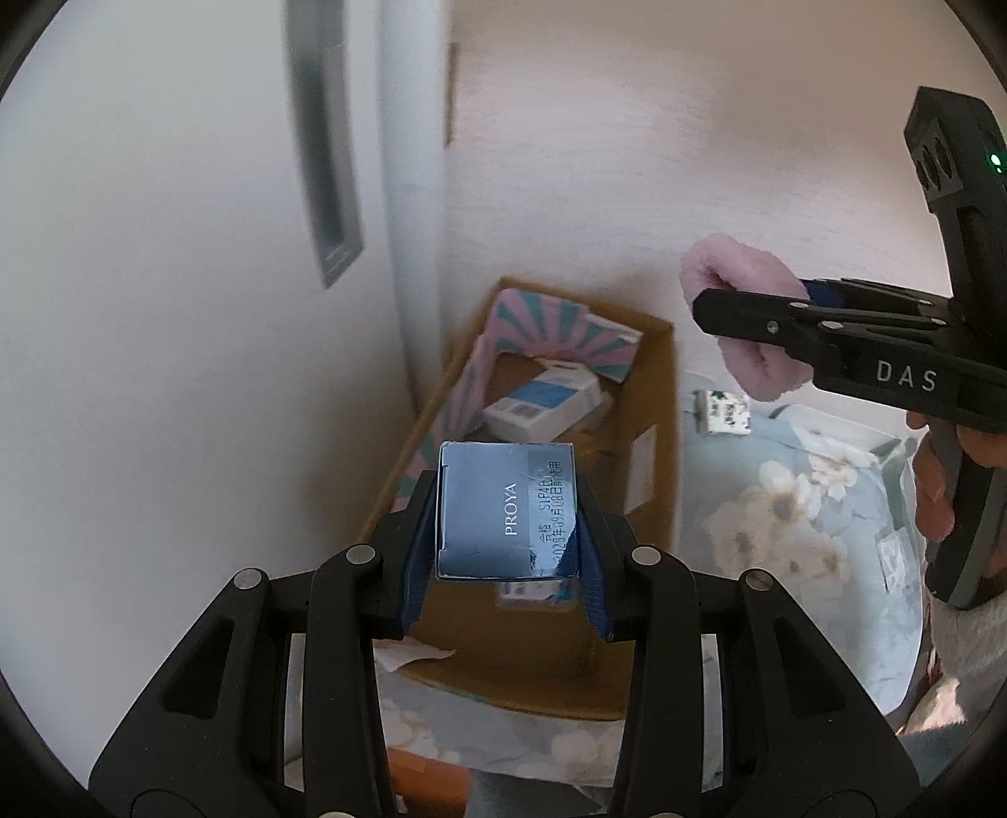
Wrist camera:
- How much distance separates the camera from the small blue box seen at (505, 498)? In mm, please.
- 99 millimeters
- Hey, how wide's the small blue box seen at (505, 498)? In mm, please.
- 36 millimeters
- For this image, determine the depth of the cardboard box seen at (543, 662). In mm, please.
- 253 millimeters
